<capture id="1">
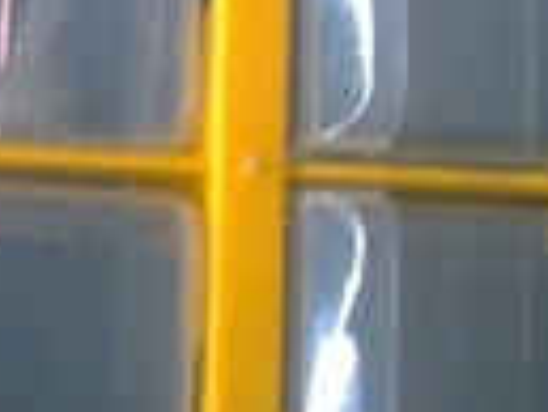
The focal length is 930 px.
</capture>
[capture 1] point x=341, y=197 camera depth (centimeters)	15.0
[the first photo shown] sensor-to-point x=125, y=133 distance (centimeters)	15.1
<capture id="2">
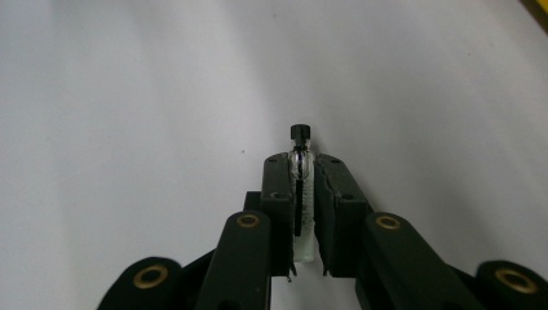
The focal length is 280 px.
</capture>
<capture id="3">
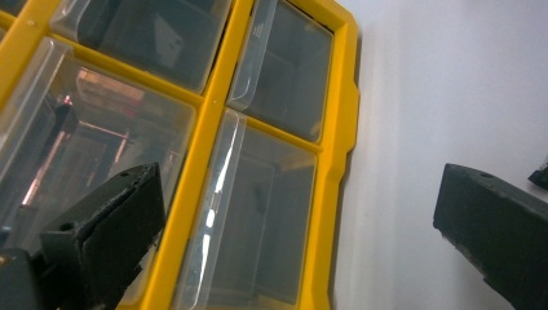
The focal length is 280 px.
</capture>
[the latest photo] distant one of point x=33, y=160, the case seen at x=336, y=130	case seen at x=336, y=130
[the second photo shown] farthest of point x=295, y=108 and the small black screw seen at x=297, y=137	point x=295, y=108
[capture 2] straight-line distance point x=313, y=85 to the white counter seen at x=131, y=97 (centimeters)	9.2
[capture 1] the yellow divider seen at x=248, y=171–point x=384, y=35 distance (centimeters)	3.0
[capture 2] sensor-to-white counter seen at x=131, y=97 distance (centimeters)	14.2
